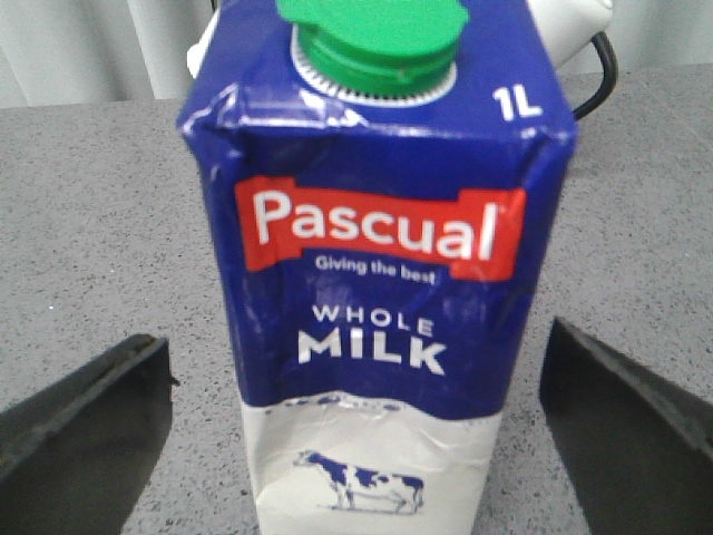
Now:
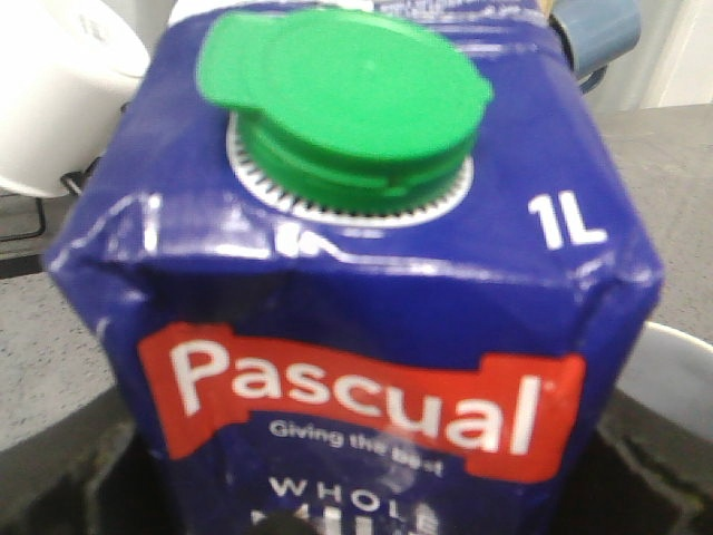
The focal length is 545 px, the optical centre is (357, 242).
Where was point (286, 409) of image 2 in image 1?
moved
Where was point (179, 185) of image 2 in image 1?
moved
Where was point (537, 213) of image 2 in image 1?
moved
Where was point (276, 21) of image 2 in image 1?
out of view
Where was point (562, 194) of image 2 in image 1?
moved
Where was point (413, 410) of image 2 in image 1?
moved
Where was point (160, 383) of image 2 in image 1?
moved
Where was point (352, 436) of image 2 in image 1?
moved
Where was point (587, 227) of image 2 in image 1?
moved
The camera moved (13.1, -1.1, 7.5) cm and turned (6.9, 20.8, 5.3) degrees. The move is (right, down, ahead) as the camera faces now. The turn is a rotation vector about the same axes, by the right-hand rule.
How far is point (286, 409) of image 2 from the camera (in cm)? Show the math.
Same point in image 1: it moved, so can't triangulate
Depth by eye ≈ 6.8 cm
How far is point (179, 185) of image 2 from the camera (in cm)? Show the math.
Same point in image 1: it moved, so can't triangulate
Depth by eye ≈ 6.1 cm
